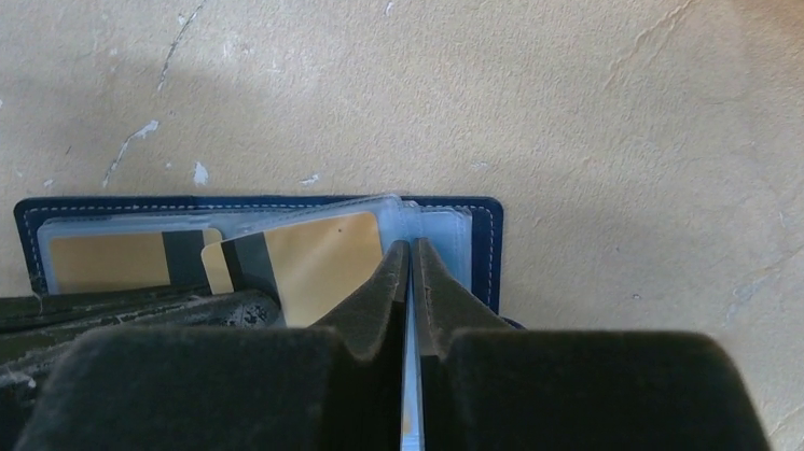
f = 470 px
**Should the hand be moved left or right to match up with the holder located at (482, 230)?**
Right.

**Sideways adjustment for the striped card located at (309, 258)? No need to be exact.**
Left by 3cm.

